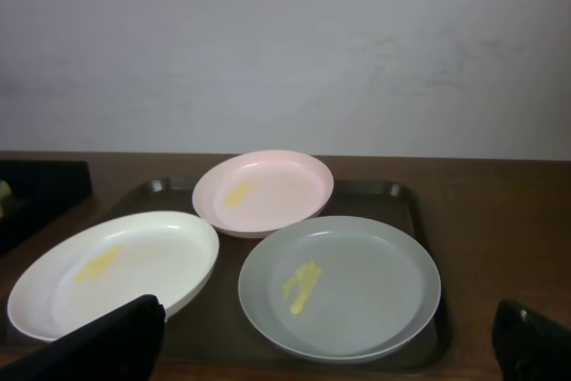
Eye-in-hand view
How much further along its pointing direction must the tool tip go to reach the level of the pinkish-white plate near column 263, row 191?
I'd say 14.8 inches.
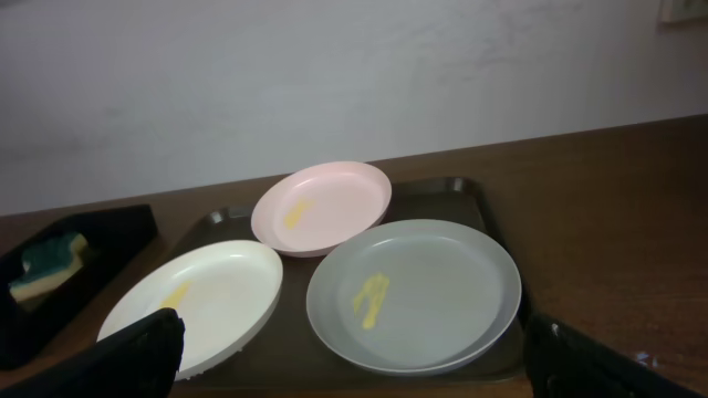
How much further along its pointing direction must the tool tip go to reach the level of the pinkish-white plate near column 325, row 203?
I'd say 15.1 inches.
